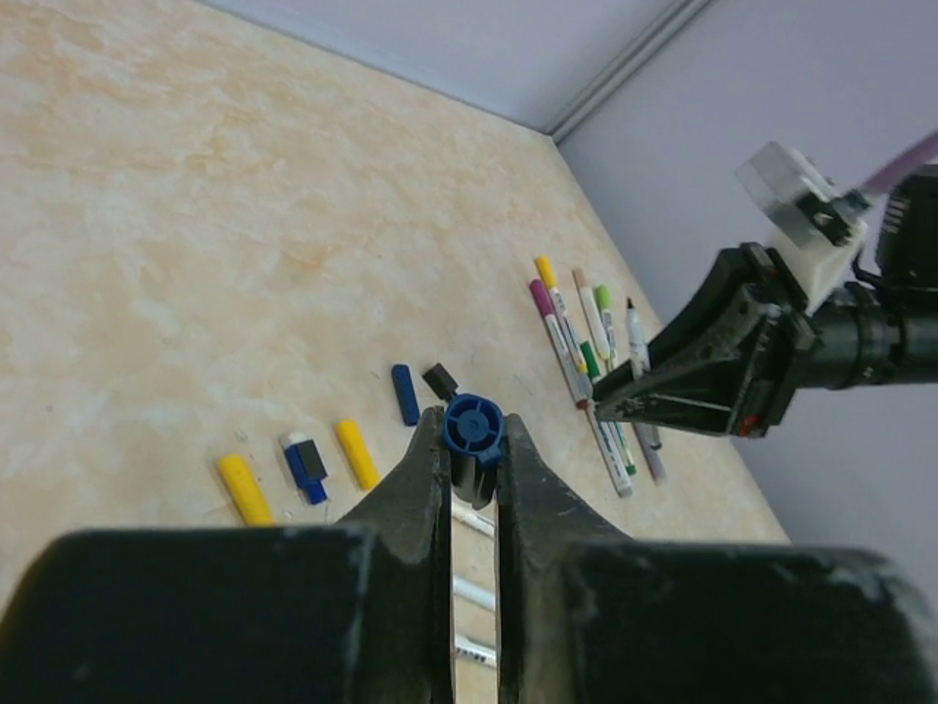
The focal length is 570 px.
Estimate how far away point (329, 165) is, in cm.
46.2
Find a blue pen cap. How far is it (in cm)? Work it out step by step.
Position in the image: (474, 421)
Endpoints: (450, 451), (501, 451)
Span in the image = 501 - 450 = 51 px
True span ≈ 1.0 cm
Distance = focal length · true span / span in the image = 570 · 1.0 / 51 = 11.2 cm
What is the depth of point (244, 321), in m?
0.333
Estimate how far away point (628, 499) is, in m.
0.511
